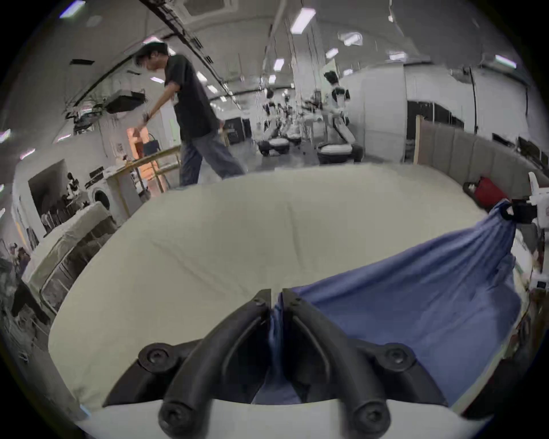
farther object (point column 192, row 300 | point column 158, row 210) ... Point column 158, row 210.
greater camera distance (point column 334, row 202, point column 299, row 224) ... Point column 334, row 202.
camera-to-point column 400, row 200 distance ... 19.6 inches.
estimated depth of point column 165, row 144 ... 199.5 inches.
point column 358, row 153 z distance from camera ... 84.8 inches.
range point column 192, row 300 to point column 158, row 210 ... 25.3 inches.
